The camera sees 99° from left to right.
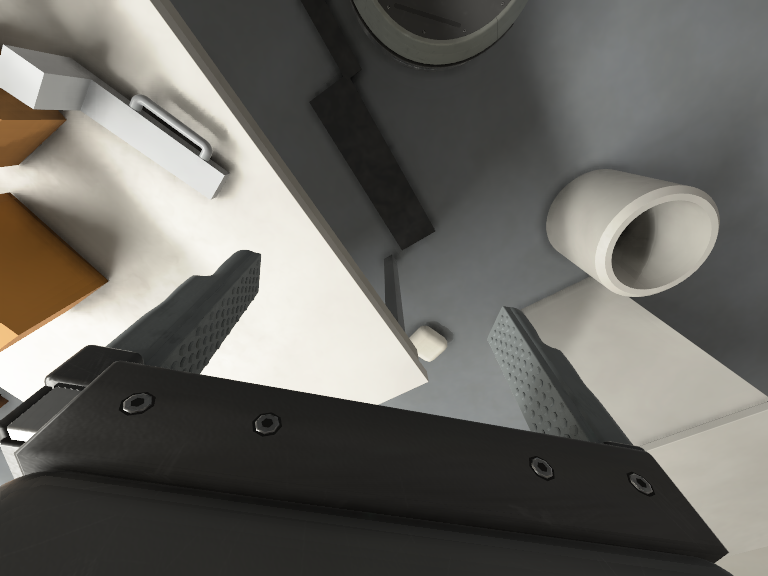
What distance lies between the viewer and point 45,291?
593 mm

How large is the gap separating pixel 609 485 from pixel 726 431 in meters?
1.214

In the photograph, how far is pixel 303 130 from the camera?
124.5cm

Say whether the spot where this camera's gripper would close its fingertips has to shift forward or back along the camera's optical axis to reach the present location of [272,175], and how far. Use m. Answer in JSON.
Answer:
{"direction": "forward", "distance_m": 0.460}

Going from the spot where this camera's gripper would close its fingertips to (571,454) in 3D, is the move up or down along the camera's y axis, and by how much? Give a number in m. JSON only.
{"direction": "down", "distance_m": 0.028}

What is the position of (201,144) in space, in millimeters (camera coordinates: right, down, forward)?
(-308, -242, 554)

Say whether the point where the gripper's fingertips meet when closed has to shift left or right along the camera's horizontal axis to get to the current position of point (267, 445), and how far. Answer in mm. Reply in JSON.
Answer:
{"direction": "left", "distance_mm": 18}

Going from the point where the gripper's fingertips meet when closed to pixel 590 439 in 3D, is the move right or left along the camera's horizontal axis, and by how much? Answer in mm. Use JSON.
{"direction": "right", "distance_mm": 57}

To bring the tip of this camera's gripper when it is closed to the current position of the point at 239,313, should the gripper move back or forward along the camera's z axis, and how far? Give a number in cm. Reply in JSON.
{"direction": "back", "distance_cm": 2.4}

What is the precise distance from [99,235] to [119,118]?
0.817 ft

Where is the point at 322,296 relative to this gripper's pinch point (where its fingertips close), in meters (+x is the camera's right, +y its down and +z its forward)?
(-0.136, 0.014, 0.578)

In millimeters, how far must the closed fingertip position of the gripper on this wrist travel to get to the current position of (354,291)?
577

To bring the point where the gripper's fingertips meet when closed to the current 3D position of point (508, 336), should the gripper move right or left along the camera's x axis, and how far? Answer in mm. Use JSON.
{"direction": "right", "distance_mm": 54}

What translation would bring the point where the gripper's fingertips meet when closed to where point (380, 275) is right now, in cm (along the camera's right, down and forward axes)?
(-1.5, -6.3, 137.2)

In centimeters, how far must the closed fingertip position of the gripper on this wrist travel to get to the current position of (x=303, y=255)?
56.3

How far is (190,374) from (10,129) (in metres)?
0.735

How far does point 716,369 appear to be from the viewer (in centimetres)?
96.2

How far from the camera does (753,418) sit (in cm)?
83.7

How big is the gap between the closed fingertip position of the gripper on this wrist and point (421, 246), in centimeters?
133.3

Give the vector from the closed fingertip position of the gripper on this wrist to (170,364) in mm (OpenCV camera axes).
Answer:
(-52, 14, -71)
